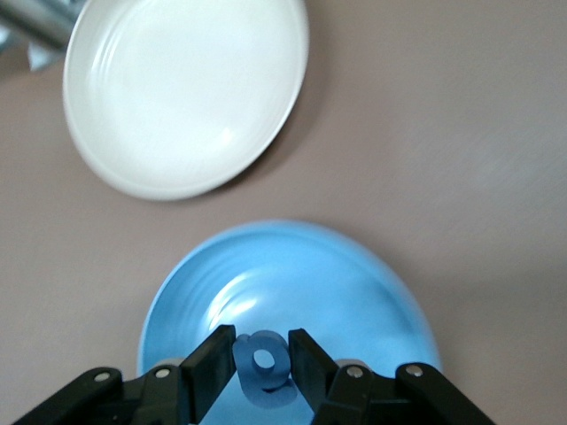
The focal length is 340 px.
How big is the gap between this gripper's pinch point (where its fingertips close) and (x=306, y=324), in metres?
0.080

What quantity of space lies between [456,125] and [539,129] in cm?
4.8

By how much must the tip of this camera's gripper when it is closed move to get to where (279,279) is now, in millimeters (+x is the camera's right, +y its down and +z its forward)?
(7, -14, 77)

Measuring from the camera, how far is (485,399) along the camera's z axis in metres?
0.214

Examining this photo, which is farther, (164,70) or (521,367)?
(164,70)

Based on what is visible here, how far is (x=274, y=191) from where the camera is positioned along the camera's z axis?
25.8 cm

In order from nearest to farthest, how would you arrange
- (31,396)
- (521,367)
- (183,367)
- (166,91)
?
(183,367), (521,367), (166,91), (31,396)

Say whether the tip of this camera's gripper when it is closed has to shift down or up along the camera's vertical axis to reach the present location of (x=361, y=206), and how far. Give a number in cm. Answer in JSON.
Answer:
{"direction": "up", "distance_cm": 6.5}

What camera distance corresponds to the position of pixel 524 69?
219 mm

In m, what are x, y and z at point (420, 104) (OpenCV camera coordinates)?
(0.093, -0.075, 0.234)

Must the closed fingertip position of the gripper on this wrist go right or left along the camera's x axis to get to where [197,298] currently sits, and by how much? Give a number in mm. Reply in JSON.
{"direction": "left", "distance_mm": 56}

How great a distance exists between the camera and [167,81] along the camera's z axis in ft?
0.932

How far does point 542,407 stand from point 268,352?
7.25 inches

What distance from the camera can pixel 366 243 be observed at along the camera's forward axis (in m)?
0.238

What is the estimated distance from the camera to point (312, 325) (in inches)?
9.33

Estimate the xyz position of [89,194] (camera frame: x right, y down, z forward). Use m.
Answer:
(-0.174, -0.017, 0.302)

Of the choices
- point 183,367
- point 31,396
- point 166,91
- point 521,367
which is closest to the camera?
point 183,367

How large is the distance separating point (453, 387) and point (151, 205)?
0.829 ft

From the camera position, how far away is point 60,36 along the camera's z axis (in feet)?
1.021

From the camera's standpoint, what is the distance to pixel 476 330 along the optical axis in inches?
8.56

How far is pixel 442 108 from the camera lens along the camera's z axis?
0.756 ft

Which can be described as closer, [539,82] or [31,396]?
[539,82]

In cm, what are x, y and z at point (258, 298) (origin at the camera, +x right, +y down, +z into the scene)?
(-2.0, 6.2, 24.9)

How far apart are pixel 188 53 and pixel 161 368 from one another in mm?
251

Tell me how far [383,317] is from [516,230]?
0.101 meters

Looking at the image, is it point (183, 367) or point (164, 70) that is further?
point (164, 70)

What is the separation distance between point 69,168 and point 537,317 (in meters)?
0.381
